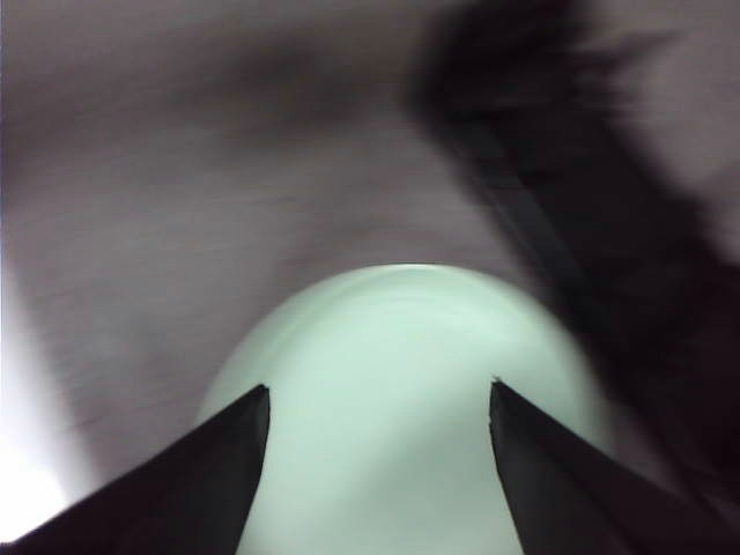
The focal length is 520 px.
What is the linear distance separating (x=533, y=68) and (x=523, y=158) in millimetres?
57

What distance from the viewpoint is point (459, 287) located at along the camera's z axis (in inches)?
12.11

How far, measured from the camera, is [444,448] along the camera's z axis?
28.9 cm

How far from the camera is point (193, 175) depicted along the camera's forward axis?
316 mm

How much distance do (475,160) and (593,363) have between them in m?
0.146

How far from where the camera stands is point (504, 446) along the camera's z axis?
109 mm

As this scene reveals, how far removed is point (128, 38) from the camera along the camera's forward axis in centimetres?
33.1

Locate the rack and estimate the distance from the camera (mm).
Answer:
[578,207], 327 mm

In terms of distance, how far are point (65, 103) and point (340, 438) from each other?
25.9 centimetres

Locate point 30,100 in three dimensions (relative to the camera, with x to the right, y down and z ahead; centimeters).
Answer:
(-21.0, -10.6, 31.5)

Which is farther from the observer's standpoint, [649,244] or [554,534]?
[649,244]

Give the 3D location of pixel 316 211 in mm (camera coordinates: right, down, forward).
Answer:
(-39, -40, 320)

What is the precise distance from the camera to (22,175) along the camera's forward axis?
0.303 meters

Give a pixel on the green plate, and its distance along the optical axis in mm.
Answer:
(394,369), 296 mm

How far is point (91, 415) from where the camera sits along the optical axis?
0.275 meters

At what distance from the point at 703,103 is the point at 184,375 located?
0.384m

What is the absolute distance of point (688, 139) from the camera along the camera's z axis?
353mm

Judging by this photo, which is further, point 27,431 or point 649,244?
point 649,244

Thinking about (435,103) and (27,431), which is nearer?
(27,431)
